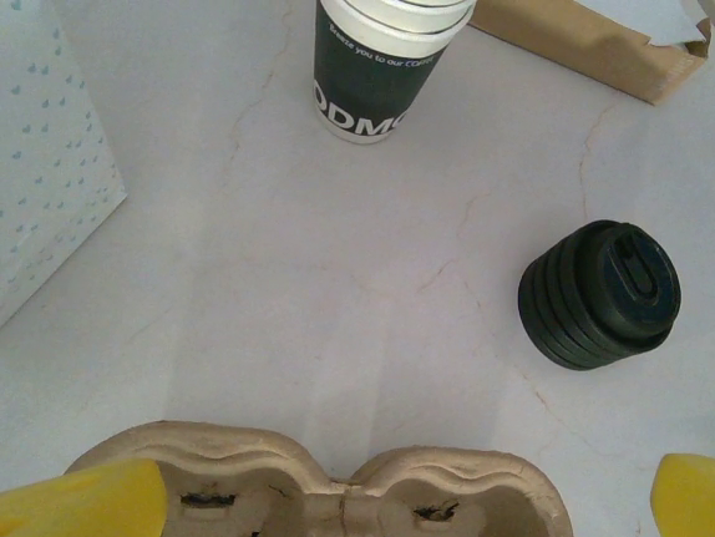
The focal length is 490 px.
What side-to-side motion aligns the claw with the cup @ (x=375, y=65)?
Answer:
Left 1.6 cm
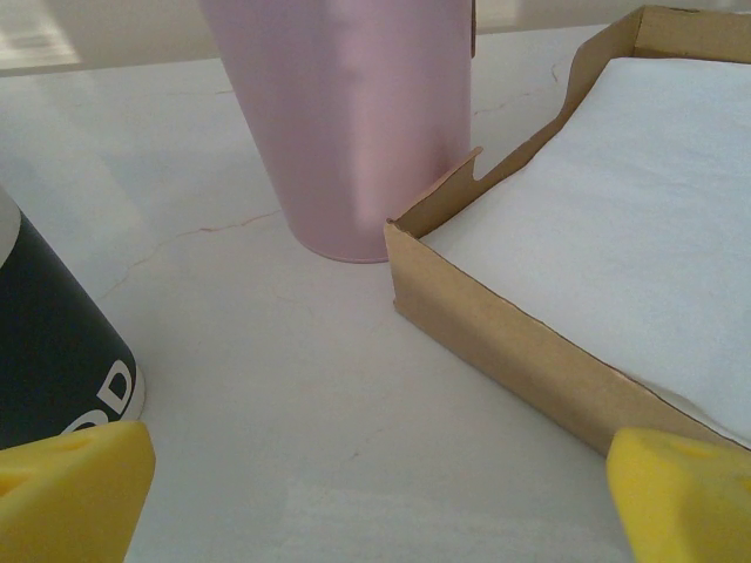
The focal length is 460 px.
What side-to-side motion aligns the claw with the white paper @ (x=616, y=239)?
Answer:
Right 8.6 cm
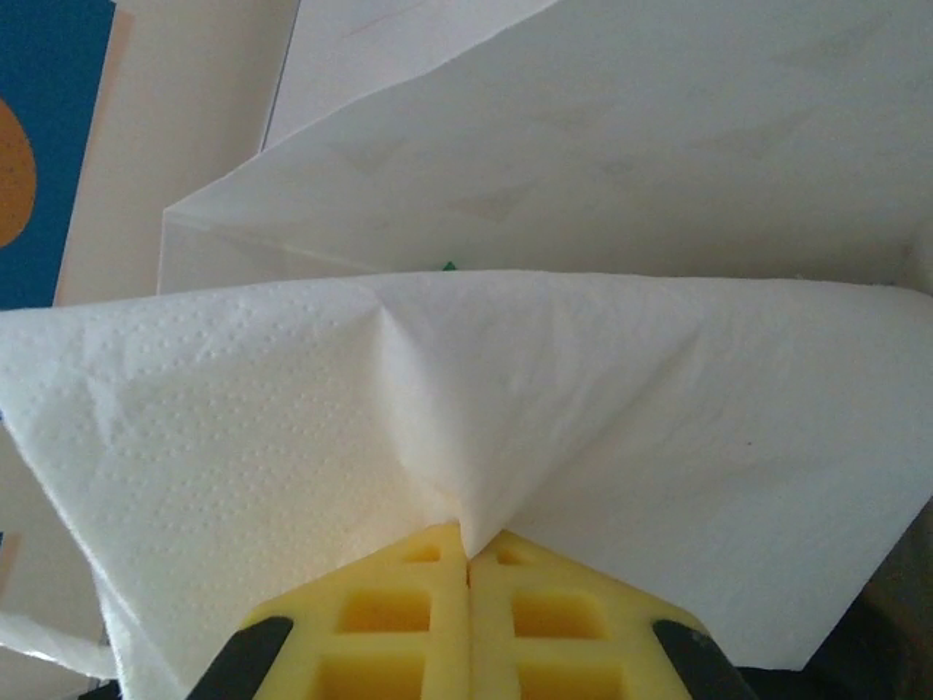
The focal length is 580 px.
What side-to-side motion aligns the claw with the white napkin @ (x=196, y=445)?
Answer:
Left 4.2 cm
